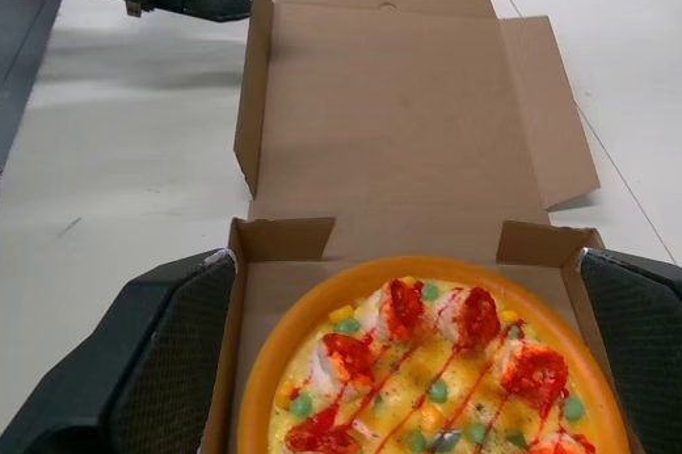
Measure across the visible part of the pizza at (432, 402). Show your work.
Real size ≈ 14.5 cm
Endpoints: (273, 402), (585, 402)
Apparent size = 585 − 273 = 312 px
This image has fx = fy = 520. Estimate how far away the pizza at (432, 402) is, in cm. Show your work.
Distance = focal length × real size / apparent size = 520 × 14.5 / 312 = 24.2 cm
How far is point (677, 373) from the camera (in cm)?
7.2
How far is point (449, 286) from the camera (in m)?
0.271
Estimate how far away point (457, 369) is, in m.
0.242
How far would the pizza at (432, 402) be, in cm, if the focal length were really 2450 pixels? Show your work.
Distance = focal length × real size / apparent size = 2450 × 14.5 / 312 = 113.9 cm
